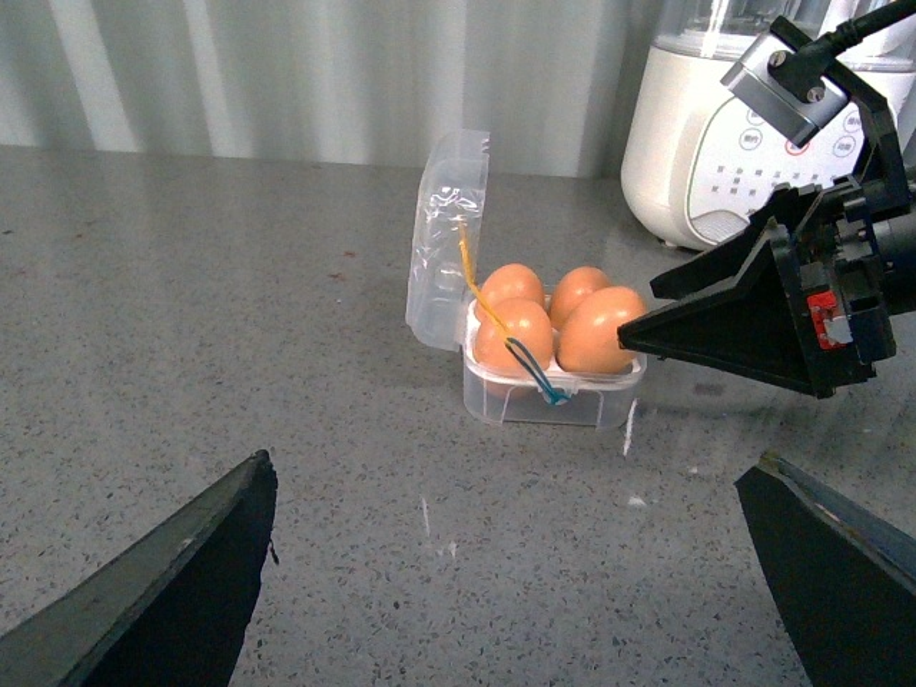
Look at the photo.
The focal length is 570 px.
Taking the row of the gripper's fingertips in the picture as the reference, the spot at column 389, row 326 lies above it.
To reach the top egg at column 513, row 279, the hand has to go right.
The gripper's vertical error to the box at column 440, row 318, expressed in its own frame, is 5.8 cm down.
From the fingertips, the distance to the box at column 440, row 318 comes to 18.8 cm.
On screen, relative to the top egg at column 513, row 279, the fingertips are lower.
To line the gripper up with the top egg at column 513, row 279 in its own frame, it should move 2.4 cm to the right and 5.8 cm down.
